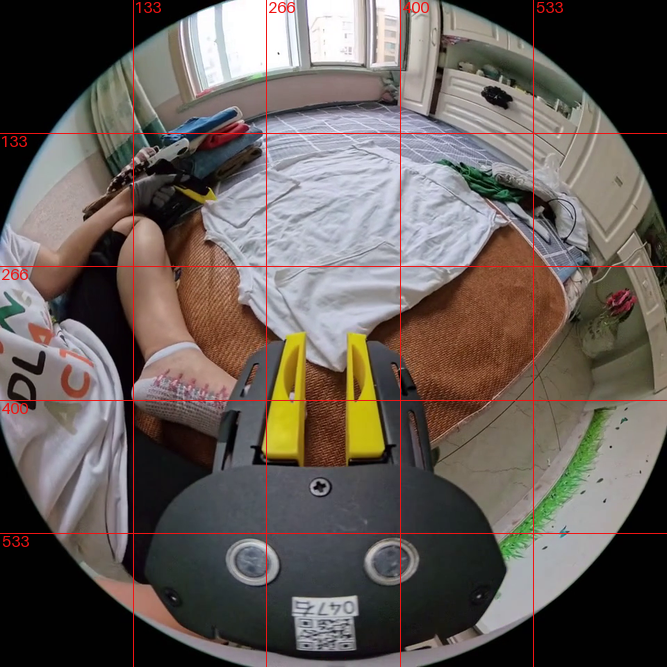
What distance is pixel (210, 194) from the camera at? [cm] 46.9 cm
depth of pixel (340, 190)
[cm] 50.9 cm
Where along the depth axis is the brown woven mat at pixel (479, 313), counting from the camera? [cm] 36.6 cm
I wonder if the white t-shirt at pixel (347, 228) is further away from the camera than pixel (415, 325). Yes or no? Yes
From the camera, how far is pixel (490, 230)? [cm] 45.1 cm
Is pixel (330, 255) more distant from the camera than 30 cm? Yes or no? Yes
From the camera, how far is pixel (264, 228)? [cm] 44.6 cm
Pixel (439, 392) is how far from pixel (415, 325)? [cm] 13.3 cm
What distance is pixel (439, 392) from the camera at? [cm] 30.7 cm
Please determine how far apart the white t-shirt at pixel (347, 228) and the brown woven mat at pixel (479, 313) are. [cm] 37.1 cm
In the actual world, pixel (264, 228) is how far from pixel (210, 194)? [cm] 31.2 cm
